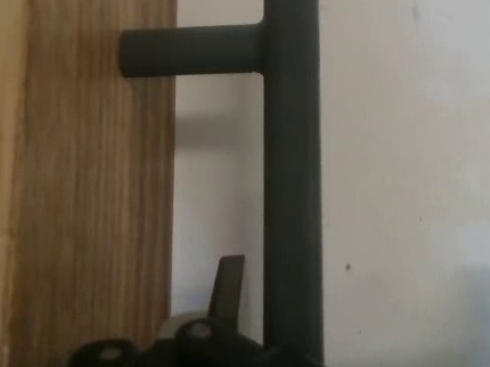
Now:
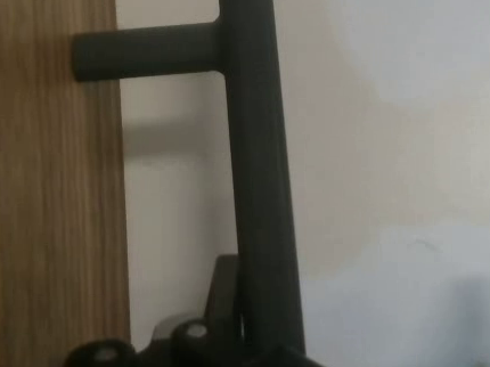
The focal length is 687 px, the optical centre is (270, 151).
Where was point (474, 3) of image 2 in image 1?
out of view
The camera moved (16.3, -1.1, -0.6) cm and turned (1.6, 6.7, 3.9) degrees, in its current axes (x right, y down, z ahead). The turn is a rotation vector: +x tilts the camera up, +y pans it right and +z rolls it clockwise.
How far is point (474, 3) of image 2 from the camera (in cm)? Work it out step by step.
In image 1: out of view, so can't triangulate
Depth by eye ≈ 25.7 cm
